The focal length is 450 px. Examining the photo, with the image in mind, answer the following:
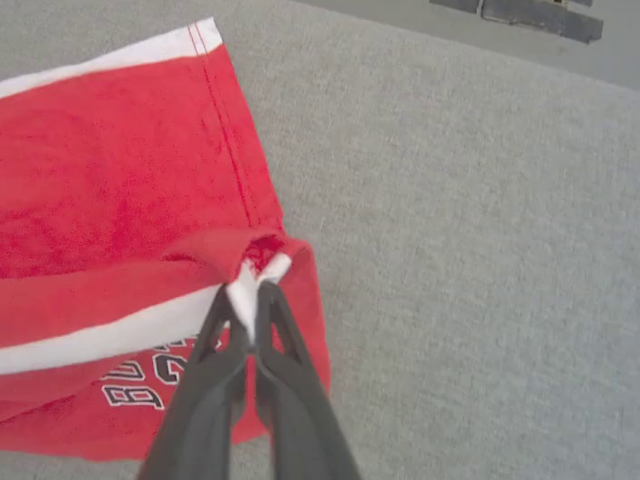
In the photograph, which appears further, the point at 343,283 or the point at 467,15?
the point at 467,15

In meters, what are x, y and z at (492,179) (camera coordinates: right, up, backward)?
(0.089, 0.031, -0.257)

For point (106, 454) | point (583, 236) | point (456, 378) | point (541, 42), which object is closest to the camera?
point (106, 454)

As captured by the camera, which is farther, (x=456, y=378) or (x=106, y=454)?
(x=456, y=378)

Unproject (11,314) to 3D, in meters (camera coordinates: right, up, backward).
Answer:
(-0.104, -0.026, -0.137)

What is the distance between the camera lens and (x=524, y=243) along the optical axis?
0.246 meters

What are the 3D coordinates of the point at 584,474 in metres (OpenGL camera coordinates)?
(0.113, -0.101, -0.213)

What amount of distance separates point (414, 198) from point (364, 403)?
10.7cm

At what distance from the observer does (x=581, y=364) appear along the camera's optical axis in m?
0.228

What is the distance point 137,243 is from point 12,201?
73 millimetres

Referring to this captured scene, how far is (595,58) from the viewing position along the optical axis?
712 mm

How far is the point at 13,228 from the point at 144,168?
0.076m

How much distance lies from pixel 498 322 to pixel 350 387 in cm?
7.7

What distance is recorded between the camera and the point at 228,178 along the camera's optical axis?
23.9cm

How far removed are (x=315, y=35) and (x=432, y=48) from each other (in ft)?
0.230

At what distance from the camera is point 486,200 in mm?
252

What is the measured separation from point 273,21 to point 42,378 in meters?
0.243

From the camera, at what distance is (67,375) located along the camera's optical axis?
0.173 m

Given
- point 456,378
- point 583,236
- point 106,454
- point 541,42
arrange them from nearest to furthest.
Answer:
point 106,454, point 456,378, point 583,236, point 541,42

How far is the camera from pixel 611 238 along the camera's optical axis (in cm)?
25.2

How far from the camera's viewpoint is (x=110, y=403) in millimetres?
188

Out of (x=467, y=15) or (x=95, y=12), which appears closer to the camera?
(x=95, y=12)

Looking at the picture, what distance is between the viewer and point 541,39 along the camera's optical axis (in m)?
0.715
